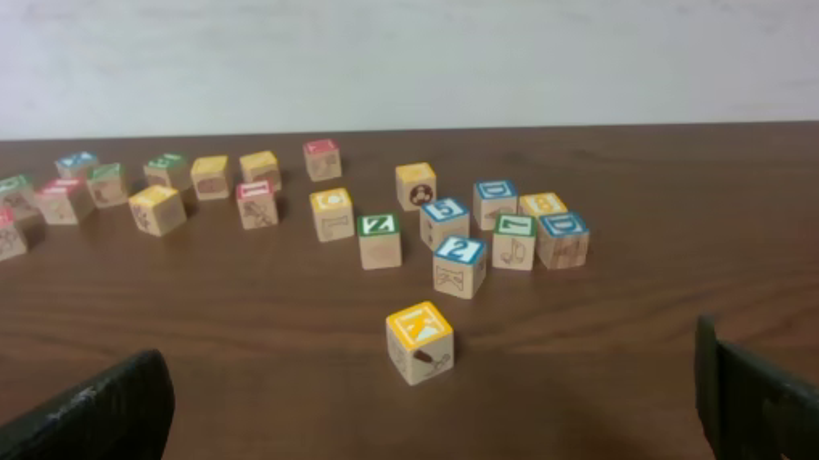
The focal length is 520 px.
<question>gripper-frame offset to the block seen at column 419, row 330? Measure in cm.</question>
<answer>left 0.5, down 11.7, forward 16.9</answer>
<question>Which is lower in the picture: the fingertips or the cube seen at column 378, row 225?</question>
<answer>the fingertips</answer>
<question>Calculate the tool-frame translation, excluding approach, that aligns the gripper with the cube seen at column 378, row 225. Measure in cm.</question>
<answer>left 3.7, down 10.4</answer>
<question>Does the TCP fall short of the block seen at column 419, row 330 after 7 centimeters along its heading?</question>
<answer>yes</answer>
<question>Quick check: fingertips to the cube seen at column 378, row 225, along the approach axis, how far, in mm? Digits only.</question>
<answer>277</answer>
